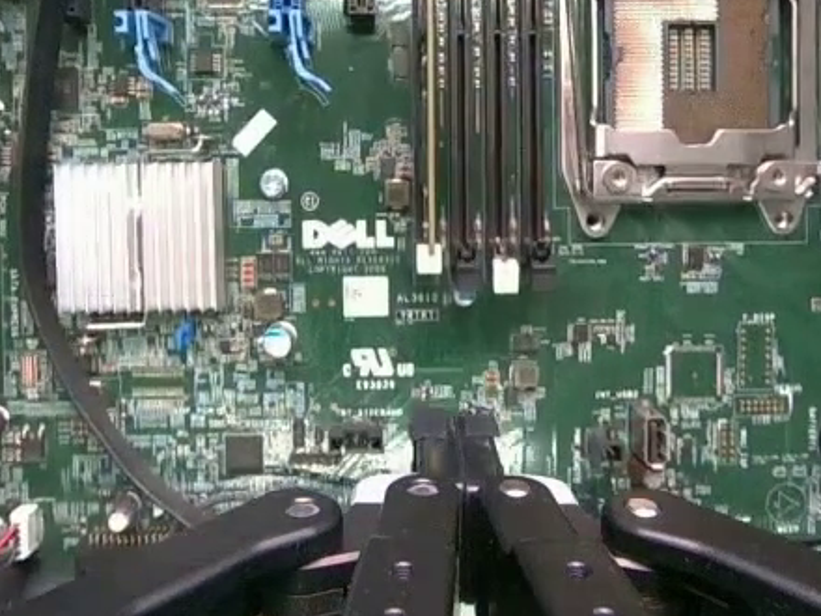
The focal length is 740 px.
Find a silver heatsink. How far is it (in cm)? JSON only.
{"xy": [139, 226], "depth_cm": 20.3}
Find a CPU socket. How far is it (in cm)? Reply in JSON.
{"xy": [689, 19], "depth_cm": 21.2}
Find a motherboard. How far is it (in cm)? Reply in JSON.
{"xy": [499, 86], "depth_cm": 21.0}
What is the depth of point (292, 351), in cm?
21.1
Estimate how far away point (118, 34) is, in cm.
19.7
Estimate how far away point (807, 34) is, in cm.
21.3
